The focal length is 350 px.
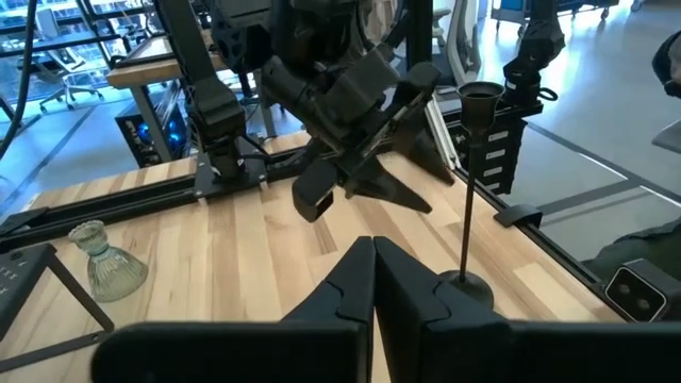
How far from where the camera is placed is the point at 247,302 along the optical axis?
1.368ft

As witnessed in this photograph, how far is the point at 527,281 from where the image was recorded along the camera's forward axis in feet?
1.291

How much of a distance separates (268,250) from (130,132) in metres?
2.213

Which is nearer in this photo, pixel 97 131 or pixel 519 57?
pixel 519 57

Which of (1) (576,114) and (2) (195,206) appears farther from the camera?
(1) (576,114)

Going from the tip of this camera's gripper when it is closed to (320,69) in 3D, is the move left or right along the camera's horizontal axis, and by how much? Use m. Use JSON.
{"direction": "left", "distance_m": 0.028}

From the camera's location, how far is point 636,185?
183.8 centimetres

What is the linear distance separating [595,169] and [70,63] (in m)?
5.188

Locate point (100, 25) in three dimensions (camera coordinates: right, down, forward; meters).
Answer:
(-2.578, -1.811, 3.629)

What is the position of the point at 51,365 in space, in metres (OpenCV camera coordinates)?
(-0.322, 0.189, 0.378)

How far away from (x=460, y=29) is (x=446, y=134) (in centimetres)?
155.2

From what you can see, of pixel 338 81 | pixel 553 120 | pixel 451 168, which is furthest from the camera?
pixel 553 120

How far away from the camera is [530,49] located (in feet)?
2.067

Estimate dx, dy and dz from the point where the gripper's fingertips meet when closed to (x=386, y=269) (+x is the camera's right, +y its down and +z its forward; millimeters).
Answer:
(1, -1, -26)

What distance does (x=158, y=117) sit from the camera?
1.774m

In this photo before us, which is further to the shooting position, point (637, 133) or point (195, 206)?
point (637, 133)

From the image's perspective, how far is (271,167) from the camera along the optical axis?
2.098ft

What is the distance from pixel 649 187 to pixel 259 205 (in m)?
2.155

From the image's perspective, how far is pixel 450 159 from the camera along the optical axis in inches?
24.00

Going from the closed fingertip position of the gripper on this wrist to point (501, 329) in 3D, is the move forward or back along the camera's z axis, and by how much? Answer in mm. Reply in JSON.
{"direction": "back", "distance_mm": 73}

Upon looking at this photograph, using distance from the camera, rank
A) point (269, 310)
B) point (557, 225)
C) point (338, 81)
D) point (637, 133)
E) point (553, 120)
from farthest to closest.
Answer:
point (553, 120), point (637, 133), point (557, 225), point (269, 310), point (338, 81)

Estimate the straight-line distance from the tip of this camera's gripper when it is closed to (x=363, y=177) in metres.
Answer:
0.200

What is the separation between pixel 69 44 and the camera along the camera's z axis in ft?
11.699

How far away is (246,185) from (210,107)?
0.146 meters

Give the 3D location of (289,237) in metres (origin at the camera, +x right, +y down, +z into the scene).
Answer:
(-0.077, 0.063, 0.505)

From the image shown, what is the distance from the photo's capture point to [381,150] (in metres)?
0.679

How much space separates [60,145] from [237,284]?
3.796 metres
